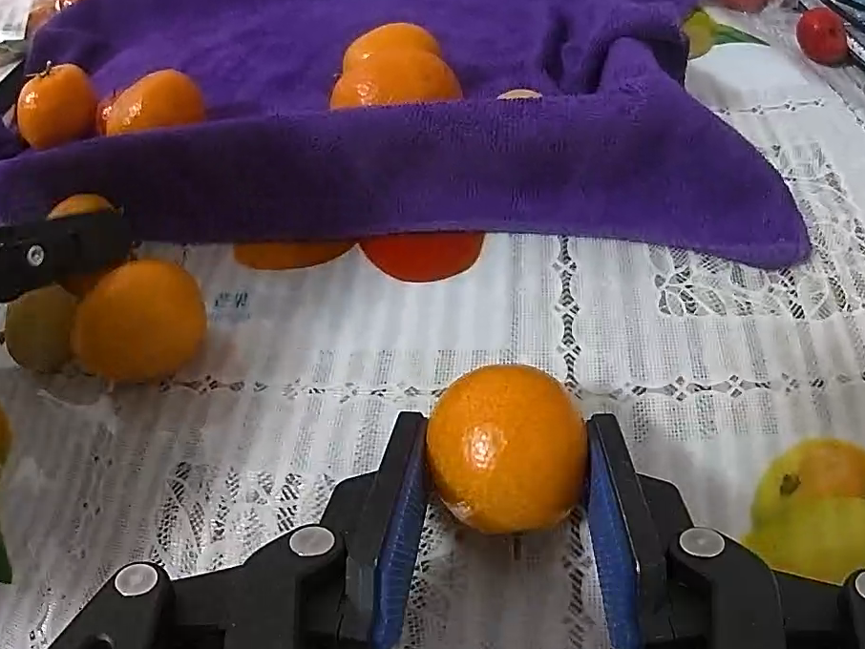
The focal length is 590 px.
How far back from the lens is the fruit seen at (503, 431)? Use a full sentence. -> The distance from the camera to the fruit seen at (503, 431) is 4.0 inches.
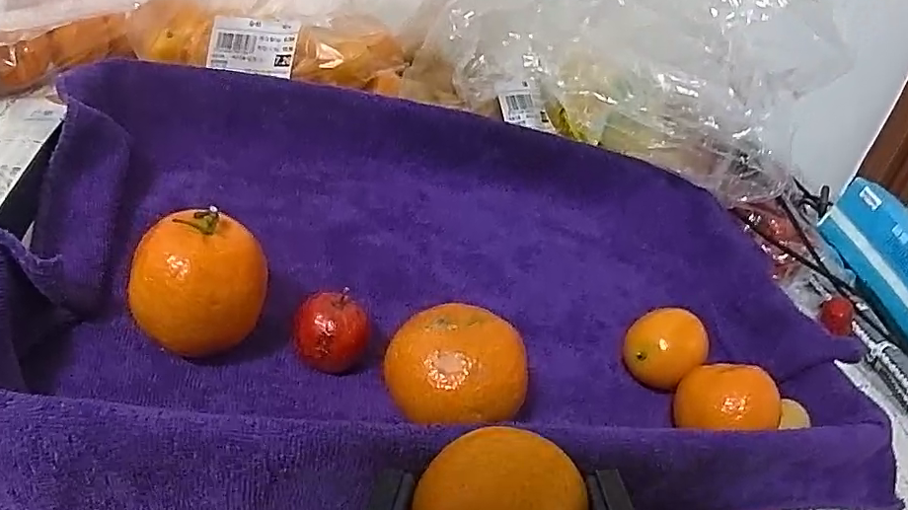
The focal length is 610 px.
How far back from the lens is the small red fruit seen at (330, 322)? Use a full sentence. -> The distance from the camera to the small red fruit seen at (330, 322) is 7.0 inches.
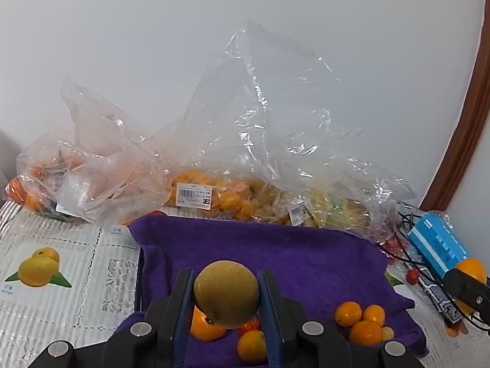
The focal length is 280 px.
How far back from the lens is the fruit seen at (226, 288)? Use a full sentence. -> The distance from the camera to the fruit seen at (226, 288) is 4.0 inches.
